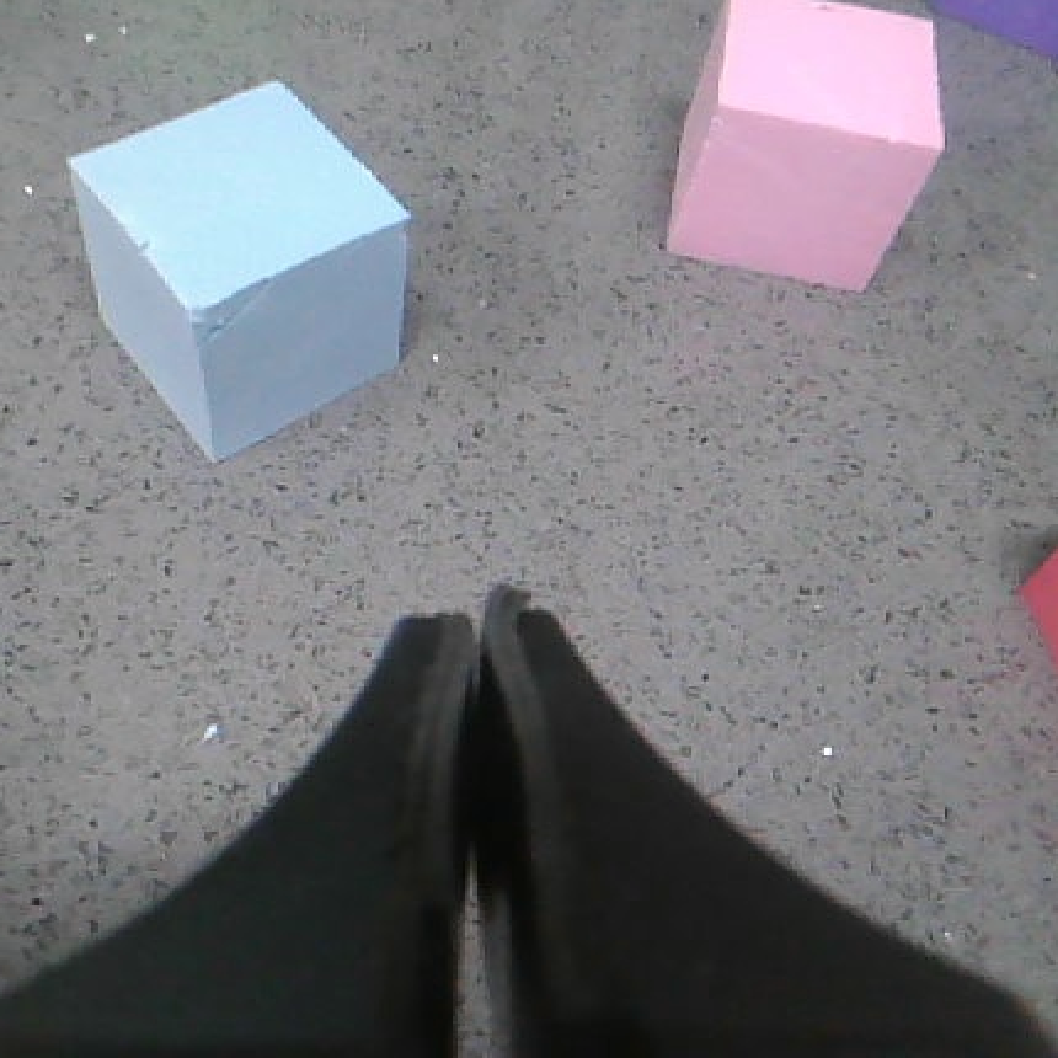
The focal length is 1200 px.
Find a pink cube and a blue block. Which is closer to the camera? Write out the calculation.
Pink cube: at (813, 121), depth ≈ 33.0 cm
Blue block: at (244, 244), depth ≈ 28.0 cm
Compare the depths: 28.0 < 33.0
Closer to the camera: blue block
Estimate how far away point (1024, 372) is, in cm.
36.3
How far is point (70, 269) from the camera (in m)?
0.349
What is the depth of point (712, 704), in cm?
28.8
